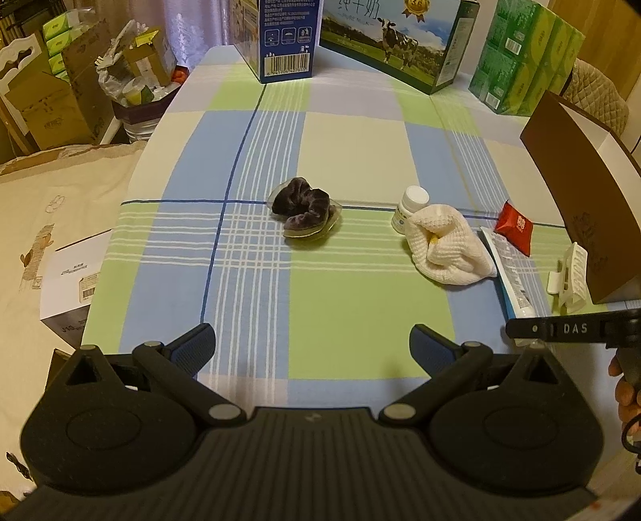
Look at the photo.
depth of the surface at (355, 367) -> 0.226 metres.
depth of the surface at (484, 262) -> 0.252 metres.
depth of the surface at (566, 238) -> 0.323 metres.
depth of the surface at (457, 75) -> 0.541 metres.
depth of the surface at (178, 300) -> 0.243 metres.
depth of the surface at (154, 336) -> 0.224 metres.
